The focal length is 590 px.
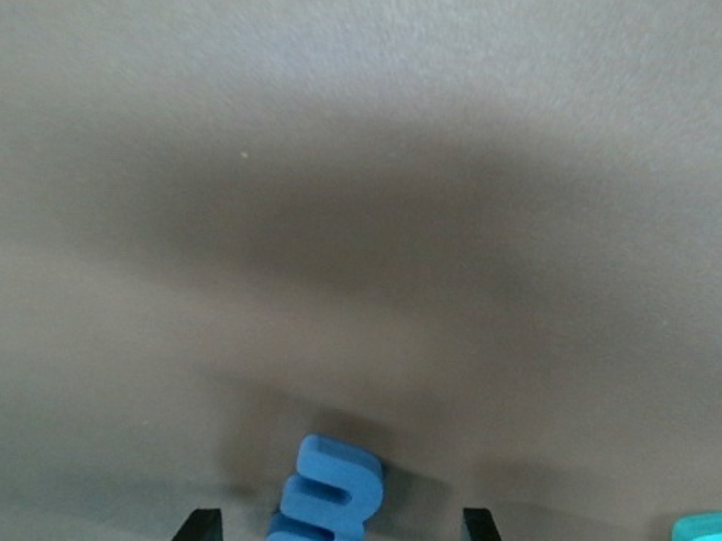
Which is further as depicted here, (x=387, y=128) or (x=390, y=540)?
(x=390, y=540)

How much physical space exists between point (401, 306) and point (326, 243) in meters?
0.02

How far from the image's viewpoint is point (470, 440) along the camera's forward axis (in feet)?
0.49

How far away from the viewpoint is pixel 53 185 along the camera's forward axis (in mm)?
132

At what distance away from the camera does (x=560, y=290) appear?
13.5cm

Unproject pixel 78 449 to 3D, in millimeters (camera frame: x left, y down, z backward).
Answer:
(74, 47, -153)

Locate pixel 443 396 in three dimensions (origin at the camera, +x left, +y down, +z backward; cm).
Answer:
(-2.1, 3.2, -14.5)

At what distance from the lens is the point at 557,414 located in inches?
5.71

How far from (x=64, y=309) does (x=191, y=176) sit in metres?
0.05

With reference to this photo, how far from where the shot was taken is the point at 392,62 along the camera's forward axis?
12.2 centimetres

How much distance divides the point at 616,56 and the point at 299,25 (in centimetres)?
6.4

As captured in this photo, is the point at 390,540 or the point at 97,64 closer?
the point at 97,64

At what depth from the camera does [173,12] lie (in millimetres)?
121

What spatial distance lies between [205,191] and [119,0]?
1.57 inches

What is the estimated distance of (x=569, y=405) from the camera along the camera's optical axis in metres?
0.14

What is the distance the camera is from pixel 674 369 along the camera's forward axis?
0.14 meters

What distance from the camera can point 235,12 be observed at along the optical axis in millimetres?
120

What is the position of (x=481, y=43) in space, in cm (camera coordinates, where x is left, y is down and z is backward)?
(-2.4, -4.5, -12.0)

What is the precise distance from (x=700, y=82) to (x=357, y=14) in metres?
0.07

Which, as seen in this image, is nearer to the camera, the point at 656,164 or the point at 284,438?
the point at 656,164

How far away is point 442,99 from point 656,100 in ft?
0.14
